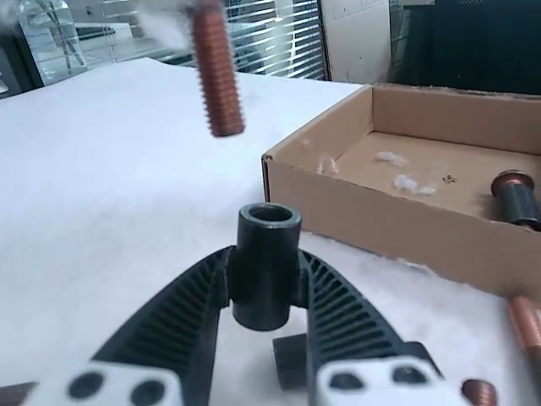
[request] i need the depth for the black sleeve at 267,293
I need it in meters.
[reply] 0.122
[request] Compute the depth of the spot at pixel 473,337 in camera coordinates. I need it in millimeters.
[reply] 158
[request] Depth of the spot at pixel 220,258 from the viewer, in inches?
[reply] 4.9
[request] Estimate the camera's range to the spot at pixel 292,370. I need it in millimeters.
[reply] 145
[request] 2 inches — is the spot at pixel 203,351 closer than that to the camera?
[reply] no
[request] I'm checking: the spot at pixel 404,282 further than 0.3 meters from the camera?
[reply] no
